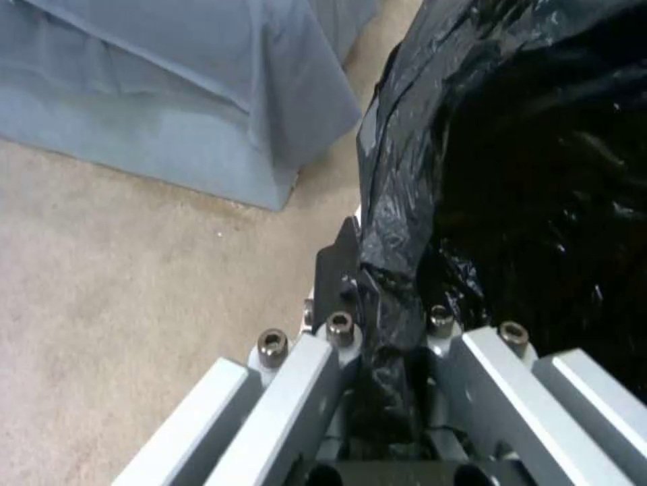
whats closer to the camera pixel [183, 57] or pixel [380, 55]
Pixel [183, 57].
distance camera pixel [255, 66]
36.6 centimeters.
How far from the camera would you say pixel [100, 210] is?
61.0 centimeters.
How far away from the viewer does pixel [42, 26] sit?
42.0 centimeters.
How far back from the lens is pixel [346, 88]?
43.3 centimeters.
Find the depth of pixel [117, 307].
51.6 centimeters.
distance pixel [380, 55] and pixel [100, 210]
63.3 centimeters.
